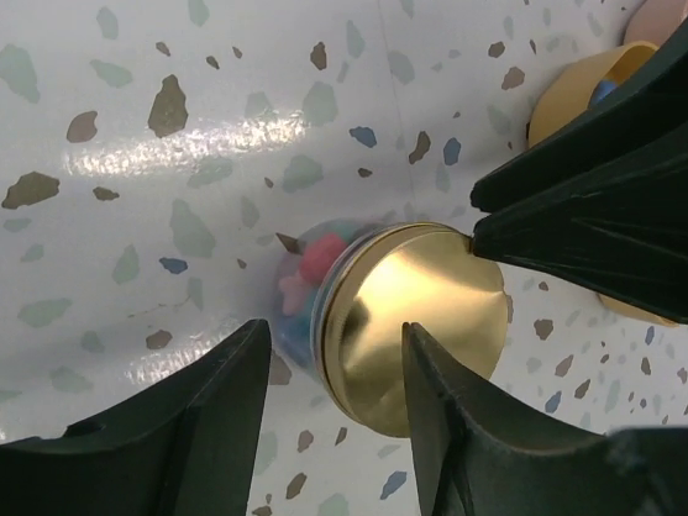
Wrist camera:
more remote of the spot at 209,15 and the spot at 200,484 = the spot at 209,15
the spot at 77,235 distance to camera = 0.18 meters
the spot at 673,217 z-depth = 0.15 meters
true distance the spot at 630,254 to the spot at 521,158 = 0.05 meters
sensor-to-spot at 630,254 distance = 0.16 meters
range to the spot at 159,66 = 0.19 meters
viewer distance to the spot at 521,158 = 0.18 meters
